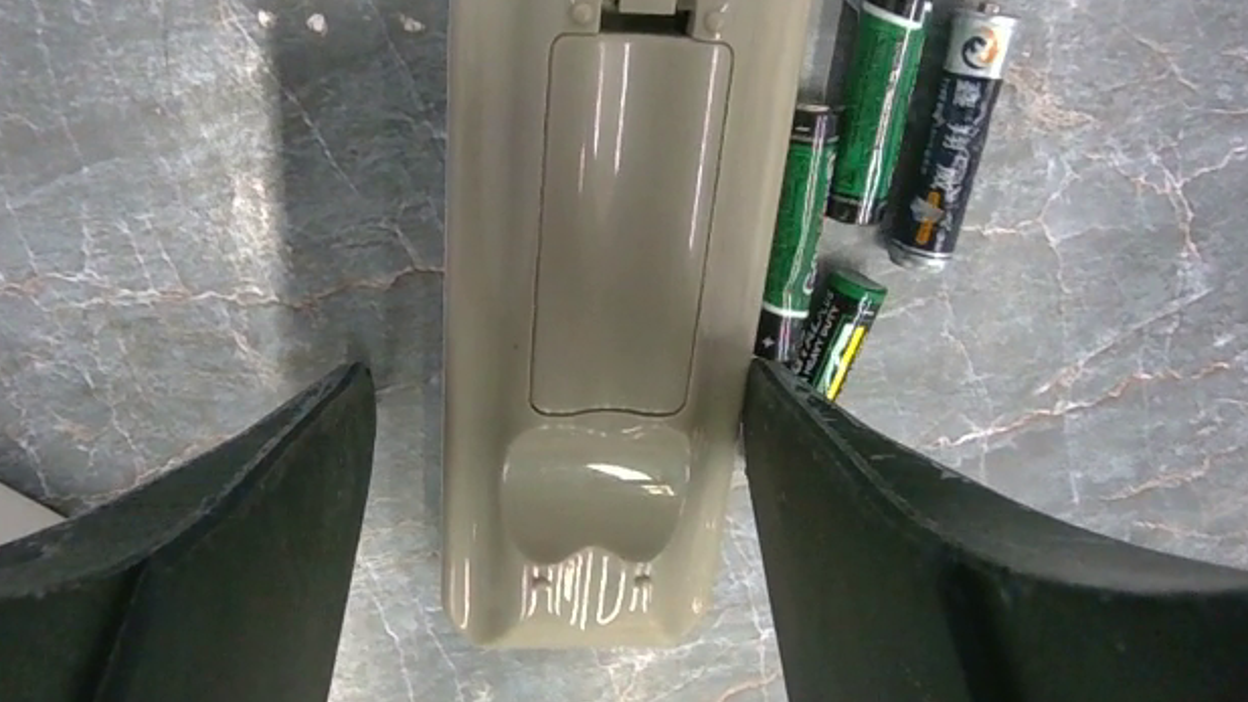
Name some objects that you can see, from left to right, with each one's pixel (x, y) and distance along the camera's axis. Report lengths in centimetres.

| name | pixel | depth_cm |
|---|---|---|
| green battery | [791, 270] | 14.1 |
| green battery | [834, 334] | 14.7 |
| black and silver battery | [927, 225] | 14.1 |

